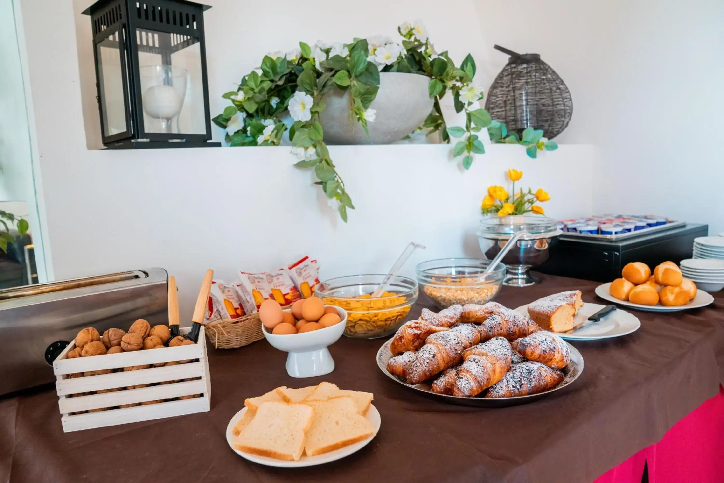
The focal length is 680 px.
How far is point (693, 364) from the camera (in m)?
1.363
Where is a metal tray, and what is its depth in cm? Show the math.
Location: (481, 401)
Edge pixels: (380, 369), (577, 378)
Size in the image = sqrt((577 - 380)**2 + (378 - 369)**2) = 197 px
Real size ~ 33.6 cm
Distance from the camera = focal length * real size / size in the image = 680 * 33.6 / 197 = 116.0 cm
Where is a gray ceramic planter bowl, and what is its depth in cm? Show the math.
Location: (389, 107)
Edge pixels: (325, 130), (428, 94)
Size in the image = sqrt((428 - 325)**2 + (130 - 94)**2) = 109 px
Real size ~ 28.9 cm
Distance from the camera = focal length * real size / size in the image = 680 * 28.9 / 109 = 180.3 cm
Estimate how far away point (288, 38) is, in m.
2.030
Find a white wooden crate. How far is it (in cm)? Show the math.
Location: (128, 380)
Edge pixels: (59, 396), (208, 376)
Size in the image = sqrt((208 - 59)**2 + (396 - 376)**2) = 150 px
Real size ~ 24.3 cm
Distance from the camera = focal length * real size / size in the image = 680 * 24.3 / 150 = 110.2 cm
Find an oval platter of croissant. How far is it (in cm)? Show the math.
Location: (478, 357)
Edge pixels: (379, 351), (583, 363)
Size in the image = sqrt((583 - 379)**2 + (363 - 351)**2) = 204 px
Real size ~ 35.4 cm
Distance from the camera = focal length * real size / size in the image = 680 * 35.4 / 204 = 118.0 cm
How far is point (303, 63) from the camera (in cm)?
169.4
